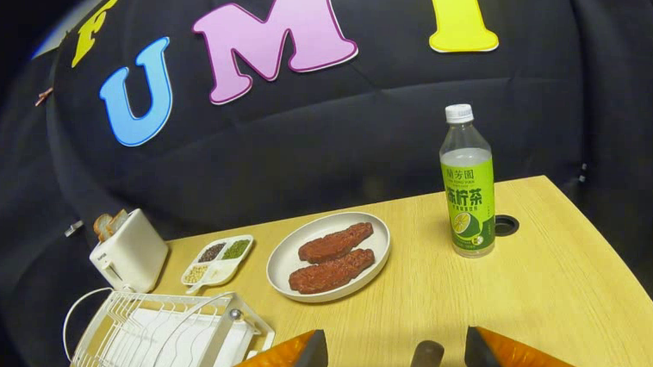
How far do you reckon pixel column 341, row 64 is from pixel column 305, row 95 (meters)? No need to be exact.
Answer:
The direct distance between pixel column 341, row 64 and pixel column 305, row 95 works out to 0.11 m.
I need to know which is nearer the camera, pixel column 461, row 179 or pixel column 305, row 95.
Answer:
When pixel column 461, row 179 and pixel column 305, row 95 are compared by distance to the camera, the closer is pixel column 461, row 179.
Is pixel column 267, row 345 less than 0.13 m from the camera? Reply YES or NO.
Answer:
NO
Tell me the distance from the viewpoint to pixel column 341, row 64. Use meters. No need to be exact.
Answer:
By my estimate, pixel column 341, row 64 is 0.55 m from the camera.
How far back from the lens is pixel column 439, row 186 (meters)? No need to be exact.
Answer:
The estimated depth of pixel column 439, row 186 from the camera is 0.61 m.
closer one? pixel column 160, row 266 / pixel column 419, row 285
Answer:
Weighing pixel column 160, row 266 against pixel column 419, row 285 for camera distance, the nearer is pixel column 419, row 285.
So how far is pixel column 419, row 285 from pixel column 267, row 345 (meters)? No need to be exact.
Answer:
Measured point to point, pixel column 419, row 285 and pixel column 267, row 345 are 0.21 m apart.
